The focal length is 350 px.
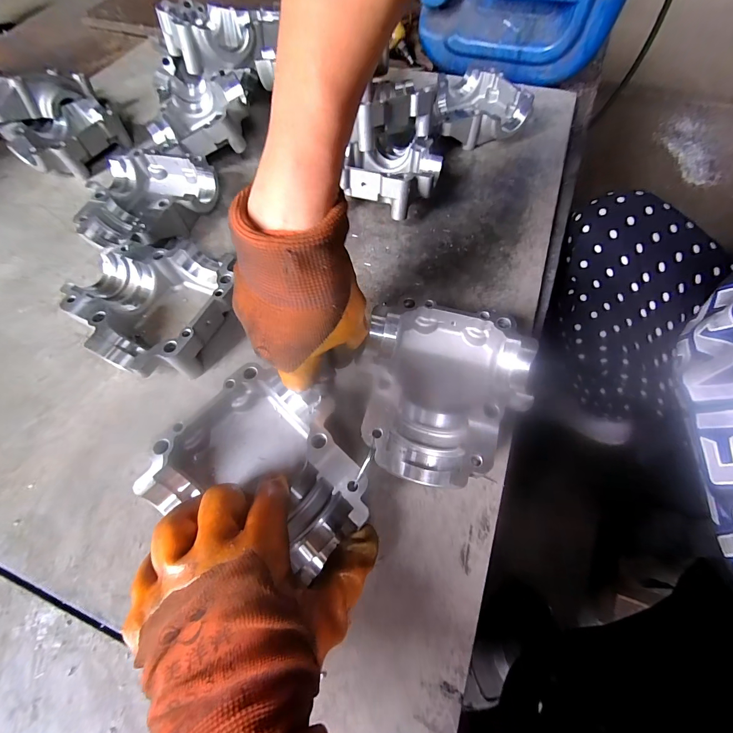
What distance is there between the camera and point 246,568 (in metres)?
0.176

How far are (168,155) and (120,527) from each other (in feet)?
1.351

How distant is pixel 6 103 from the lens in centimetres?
45.8

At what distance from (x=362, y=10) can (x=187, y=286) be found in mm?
290

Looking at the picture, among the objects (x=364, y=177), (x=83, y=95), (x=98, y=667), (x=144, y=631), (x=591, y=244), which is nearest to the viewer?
(x=144, y=631)

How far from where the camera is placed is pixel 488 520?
256mm

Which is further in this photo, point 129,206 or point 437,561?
point 129,206

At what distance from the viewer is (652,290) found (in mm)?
386

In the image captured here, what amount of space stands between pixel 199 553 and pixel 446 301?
294mm

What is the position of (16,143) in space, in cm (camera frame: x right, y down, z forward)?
(-45.4, -28.9, 45.3)

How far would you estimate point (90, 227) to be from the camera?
36.7 cm

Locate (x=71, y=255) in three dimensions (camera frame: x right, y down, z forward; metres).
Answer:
(-0.346, -0.130, 0.408)

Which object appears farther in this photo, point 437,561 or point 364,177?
point 364,177

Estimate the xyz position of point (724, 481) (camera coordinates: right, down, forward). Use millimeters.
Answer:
(186, 60, 181)

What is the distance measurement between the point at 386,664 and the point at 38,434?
33.6 cm

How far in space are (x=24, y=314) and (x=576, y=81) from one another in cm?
79.7

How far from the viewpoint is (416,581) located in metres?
0.242

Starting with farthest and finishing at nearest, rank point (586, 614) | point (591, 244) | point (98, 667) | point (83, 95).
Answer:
point (586, 614), point (83, 95), point (591, 244), point (98, 667)

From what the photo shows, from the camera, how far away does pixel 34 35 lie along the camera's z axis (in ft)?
2.338

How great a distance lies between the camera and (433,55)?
1.891 ft

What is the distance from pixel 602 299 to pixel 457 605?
1.242ft

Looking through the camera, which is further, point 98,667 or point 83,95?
point 83,95

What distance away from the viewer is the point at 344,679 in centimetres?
21.9
